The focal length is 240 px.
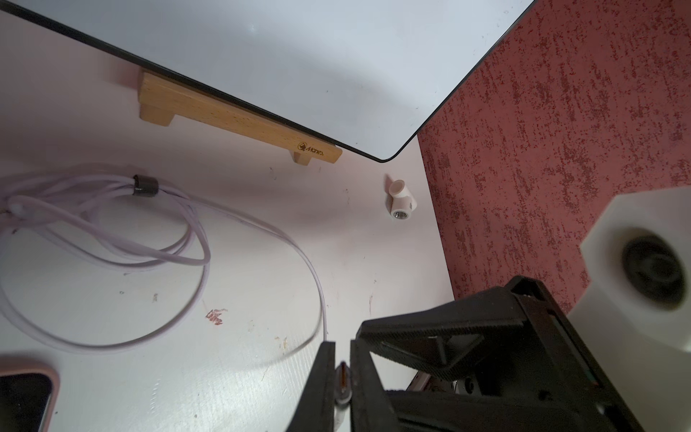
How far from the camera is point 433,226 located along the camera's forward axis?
62.4 centimetres

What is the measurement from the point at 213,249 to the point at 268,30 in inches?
7.04

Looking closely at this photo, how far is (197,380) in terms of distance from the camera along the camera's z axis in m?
0.200

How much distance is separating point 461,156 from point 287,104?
566 millimetres

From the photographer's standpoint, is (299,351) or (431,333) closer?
(431,333)

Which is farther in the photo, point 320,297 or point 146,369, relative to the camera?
point 320,297

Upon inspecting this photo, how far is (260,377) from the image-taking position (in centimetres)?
23.8

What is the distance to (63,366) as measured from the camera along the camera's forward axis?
0.494ft

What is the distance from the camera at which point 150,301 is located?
0.613ft

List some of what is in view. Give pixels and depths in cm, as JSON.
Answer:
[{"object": "wooden stand", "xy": [240, 120], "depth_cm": 20.8}]

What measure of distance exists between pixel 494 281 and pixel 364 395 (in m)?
0.709

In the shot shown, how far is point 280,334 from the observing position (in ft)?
0.860

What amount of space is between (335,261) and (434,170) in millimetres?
494

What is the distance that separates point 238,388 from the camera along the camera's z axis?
0.727 ft

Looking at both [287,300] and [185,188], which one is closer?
[185,188]

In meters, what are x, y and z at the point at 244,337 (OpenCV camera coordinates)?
(-0.095, 0.111, 0.234)

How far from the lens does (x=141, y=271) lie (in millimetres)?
185

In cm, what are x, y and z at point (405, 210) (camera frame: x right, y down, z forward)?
(11.8, -0.6, 45.9)
